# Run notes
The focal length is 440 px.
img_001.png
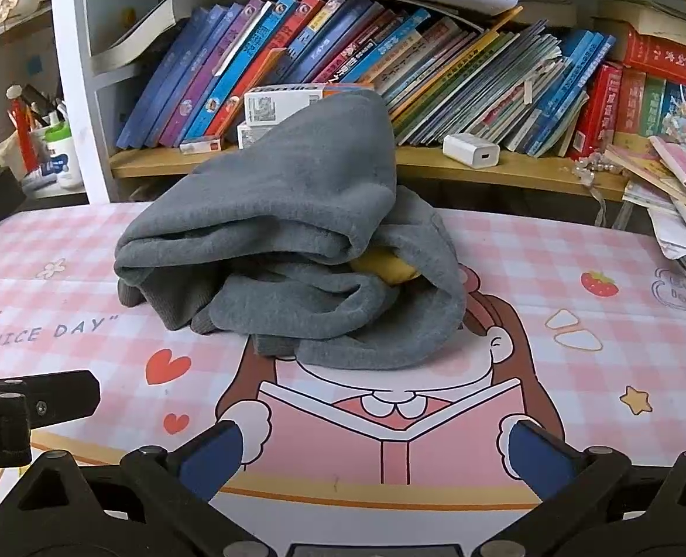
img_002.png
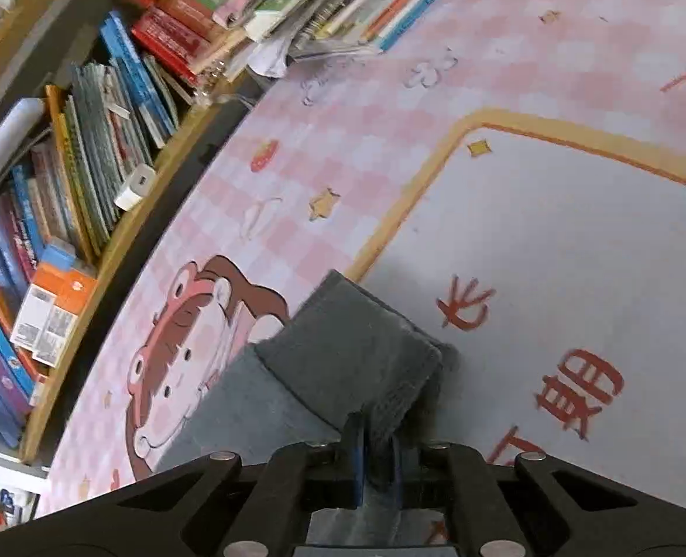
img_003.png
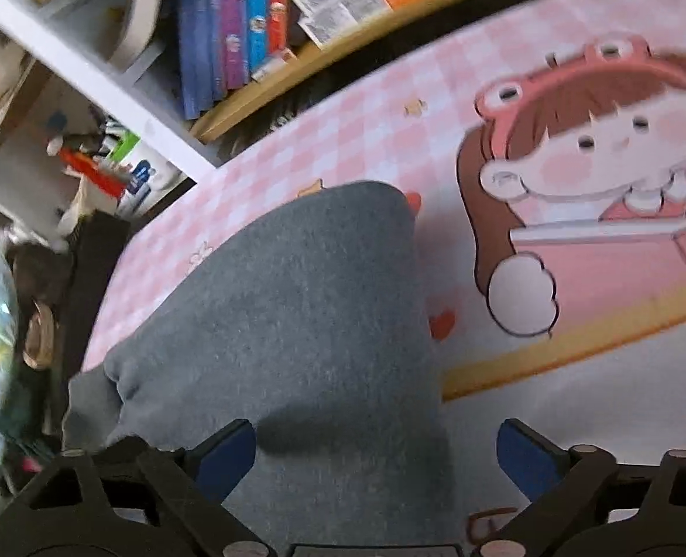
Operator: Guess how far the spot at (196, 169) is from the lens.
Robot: 51.7 cm
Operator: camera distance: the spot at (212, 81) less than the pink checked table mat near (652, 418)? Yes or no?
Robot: no
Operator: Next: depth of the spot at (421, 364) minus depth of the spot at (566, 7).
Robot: -15.0 cm
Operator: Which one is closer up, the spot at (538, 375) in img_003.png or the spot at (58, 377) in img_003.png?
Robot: the spot at (538, 375) in img_003.png
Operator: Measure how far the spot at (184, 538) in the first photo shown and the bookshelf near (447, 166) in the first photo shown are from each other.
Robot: 46.7 cm
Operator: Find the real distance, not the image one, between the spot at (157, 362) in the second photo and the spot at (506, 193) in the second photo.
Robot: 31.6 cm
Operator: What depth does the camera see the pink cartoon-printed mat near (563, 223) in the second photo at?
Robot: 16.7 cm
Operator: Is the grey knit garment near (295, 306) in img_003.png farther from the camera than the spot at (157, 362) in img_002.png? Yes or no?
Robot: no
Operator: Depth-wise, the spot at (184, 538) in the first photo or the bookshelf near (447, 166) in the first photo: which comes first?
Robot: the spot at (184, 538) in the first photo
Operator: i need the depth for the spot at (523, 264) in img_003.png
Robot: 20.0 cm
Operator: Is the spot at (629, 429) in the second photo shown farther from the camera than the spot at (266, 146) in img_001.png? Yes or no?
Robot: no
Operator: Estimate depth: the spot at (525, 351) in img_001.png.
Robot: 28.2 cm
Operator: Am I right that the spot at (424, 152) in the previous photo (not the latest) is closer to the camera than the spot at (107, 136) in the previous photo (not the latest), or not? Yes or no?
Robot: yes
